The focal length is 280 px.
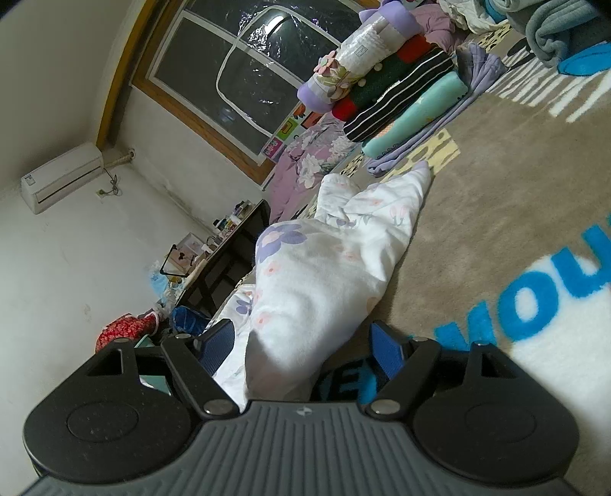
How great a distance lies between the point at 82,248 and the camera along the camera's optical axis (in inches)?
66.23

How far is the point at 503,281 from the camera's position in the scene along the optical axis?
101mm

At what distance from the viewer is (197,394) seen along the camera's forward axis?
60 mm

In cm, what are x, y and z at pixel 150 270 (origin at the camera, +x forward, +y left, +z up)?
(194.1, 114.6, -9.3)

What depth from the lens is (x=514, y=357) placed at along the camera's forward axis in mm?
75

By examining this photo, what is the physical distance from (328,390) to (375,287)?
64 millimetres

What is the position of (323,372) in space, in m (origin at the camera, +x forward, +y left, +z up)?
(0.156, -0.012, -0.066)

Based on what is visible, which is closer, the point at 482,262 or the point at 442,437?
the point at 442,437

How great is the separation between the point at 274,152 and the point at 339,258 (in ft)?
6.202

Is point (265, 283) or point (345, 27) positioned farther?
point (345, 27)

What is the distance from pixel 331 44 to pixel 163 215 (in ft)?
6.367

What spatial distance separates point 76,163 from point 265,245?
102.50 inches

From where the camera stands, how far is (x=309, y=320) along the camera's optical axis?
13.8 cm

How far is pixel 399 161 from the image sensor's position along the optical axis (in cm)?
39.3

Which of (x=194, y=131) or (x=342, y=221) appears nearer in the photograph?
(x=342, y=221)

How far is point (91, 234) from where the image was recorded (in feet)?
5.845

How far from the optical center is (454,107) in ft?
1.011
